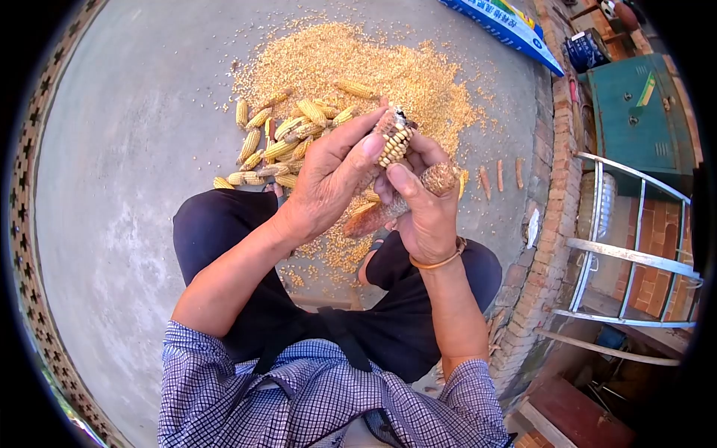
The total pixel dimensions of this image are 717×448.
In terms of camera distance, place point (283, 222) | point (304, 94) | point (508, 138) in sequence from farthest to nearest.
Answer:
1. point (508, 138)
2. point (304, 94)
3. point (283, 222)

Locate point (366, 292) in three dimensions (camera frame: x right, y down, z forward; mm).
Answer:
(24, 259, 812)

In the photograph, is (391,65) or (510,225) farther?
(510,225)

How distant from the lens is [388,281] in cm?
54.1

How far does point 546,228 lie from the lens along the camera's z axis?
2.835ft

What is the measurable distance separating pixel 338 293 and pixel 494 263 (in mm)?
577

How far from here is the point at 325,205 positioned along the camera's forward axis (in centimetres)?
18.3

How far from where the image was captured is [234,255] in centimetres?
21.2

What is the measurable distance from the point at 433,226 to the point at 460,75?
35.30 inches

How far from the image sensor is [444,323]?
0.951ft

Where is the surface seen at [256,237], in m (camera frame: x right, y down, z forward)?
(-0.101, 0.015, 0.210)

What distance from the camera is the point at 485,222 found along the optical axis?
85.3cm

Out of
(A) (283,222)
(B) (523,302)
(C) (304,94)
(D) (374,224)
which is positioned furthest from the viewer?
(B) (523,302)

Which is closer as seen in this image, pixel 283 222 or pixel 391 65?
pixel 283 222

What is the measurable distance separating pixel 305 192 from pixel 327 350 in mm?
288

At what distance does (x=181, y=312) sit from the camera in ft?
0.676

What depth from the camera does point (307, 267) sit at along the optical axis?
2.475ft

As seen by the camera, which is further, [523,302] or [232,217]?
[523,302]

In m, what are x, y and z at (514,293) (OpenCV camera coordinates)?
(0.799, 0.369, 0.945)

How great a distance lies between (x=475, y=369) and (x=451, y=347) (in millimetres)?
57

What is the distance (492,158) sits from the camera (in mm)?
816

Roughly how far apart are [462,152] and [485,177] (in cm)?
13.8

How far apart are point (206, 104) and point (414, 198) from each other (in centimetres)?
82.0
